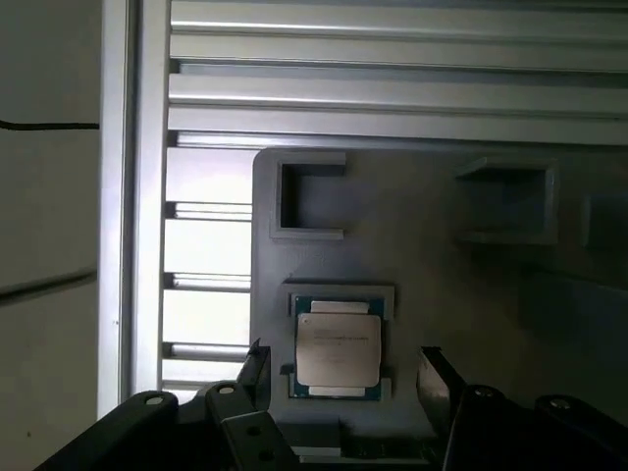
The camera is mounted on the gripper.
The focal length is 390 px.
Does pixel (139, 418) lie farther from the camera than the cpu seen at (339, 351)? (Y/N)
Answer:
N
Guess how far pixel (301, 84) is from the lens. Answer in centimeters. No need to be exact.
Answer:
21 centimeters
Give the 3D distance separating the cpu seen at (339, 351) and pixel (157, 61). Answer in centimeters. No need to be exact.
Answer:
18 centimeters
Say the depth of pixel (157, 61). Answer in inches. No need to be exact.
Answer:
8 inches
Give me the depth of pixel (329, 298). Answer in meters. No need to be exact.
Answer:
0.20 meters
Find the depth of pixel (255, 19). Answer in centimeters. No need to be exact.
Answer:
21 centimeters
